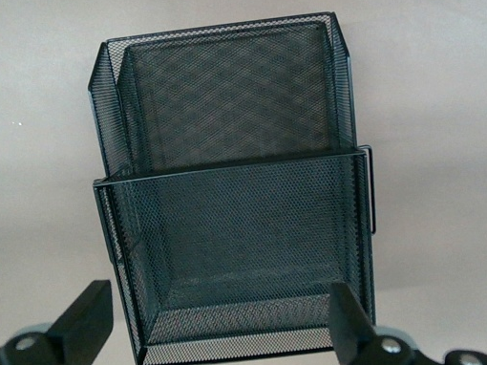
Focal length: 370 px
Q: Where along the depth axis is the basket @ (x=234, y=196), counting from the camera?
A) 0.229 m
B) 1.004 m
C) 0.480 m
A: C)
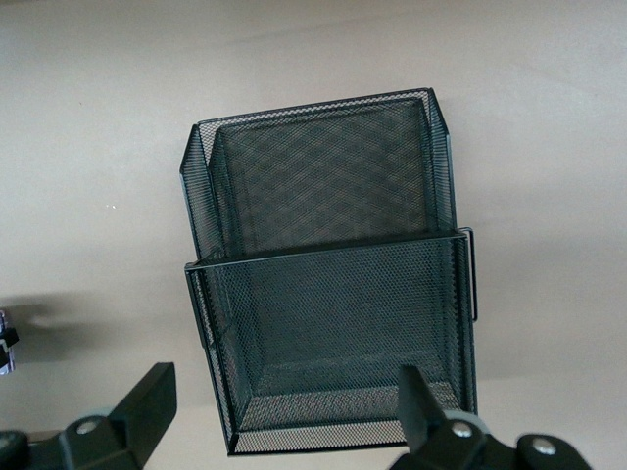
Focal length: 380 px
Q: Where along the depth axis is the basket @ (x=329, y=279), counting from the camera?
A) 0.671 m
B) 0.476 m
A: B)
